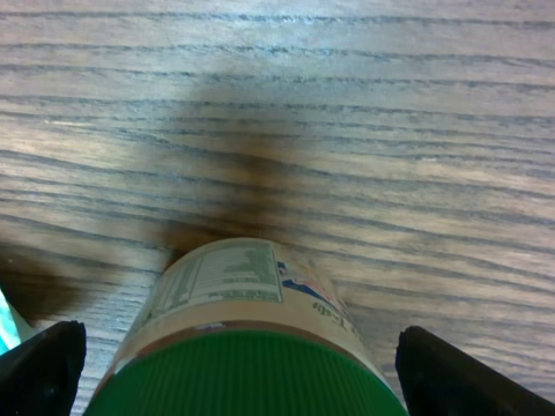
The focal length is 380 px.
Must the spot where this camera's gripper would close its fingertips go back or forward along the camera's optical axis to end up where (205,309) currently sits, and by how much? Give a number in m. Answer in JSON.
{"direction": "back", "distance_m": 0.021}

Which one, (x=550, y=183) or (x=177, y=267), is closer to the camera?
(x=177, y=267)

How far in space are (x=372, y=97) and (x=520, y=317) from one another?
0.095 m

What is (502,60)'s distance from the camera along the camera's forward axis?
12.2 centimetres

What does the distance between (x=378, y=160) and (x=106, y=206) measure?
0.296ft

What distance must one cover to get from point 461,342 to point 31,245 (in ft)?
0.508

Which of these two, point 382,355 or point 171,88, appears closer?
point 171,88

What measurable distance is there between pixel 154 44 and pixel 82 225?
6.3 centimetres

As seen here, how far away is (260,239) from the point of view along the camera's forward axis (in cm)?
12.3

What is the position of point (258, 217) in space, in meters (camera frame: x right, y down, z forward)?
(-0.007, 0.003, 0.125)

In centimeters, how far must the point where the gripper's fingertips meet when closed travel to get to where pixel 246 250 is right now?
2.6

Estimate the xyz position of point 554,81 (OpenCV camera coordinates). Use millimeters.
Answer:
(86, -40, 125)

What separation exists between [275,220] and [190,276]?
42 millimetres

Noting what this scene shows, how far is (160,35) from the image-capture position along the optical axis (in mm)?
111

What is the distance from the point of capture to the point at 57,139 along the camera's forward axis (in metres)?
0.114

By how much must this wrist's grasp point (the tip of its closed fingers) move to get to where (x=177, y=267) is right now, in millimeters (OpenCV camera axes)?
(-20, -17, 15)

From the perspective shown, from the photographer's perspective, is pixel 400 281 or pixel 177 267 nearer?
pixel 177 267

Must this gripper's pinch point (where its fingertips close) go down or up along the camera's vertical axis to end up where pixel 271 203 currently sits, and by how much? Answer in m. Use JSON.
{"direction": "up", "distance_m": 0.036}

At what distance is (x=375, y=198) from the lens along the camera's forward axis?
0.417 feet

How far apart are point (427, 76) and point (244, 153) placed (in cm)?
6.2

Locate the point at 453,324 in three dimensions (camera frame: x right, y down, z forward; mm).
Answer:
(62, 41, 139)

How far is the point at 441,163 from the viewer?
12.7 centimetres

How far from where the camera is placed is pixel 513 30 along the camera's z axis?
121mm

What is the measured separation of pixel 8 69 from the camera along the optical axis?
108 mm

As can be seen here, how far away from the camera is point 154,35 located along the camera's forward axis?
0.110 metres
